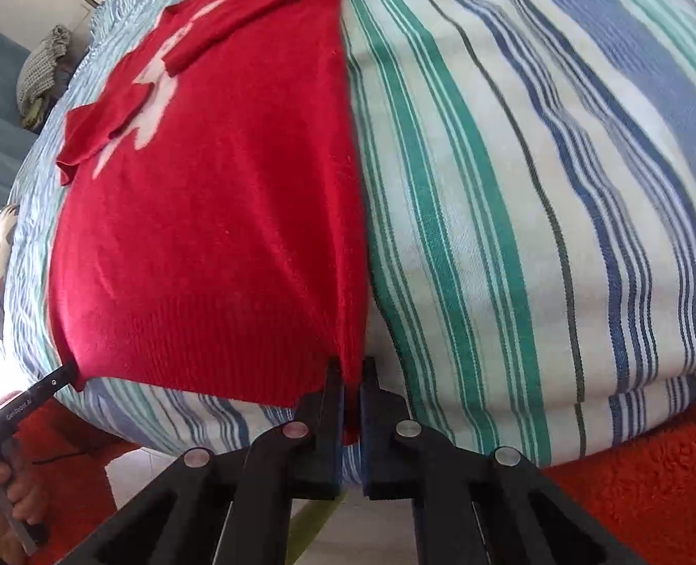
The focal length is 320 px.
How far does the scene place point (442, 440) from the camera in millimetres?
69

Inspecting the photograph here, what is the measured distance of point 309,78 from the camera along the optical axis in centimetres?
12.4

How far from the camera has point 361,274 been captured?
10.3 cm

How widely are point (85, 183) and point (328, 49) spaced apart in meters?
0.25

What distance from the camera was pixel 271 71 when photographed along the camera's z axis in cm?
13.2

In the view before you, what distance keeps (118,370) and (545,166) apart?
242 millimetres

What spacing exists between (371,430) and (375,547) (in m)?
0.83

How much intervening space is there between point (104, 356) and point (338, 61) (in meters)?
0.22

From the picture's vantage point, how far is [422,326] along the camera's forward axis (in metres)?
0.10

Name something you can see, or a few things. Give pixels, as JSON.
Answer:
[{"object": "grey crumpled cloth", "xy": [44, 69]}]

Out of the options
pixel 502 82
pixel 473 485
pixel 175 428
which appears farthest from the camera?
pixel 175 428

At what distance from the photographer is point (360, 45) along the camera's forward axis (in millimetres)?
120

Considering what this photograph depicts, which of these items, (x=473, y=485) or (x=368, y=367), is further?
(x=368, y=367)

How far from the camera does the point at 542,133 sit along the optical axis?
0.08 metres

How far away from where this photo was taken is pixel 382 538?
23.66 inches

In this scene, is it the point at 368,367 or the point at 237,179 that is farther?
the point at 237,179

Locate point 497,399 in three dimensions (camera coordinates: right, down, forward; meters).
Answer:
(0.049, 0.038, 0.090)

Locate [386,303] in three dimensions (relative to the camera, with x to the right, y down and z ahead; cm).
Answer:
(1.2, 0.7, 10.2)
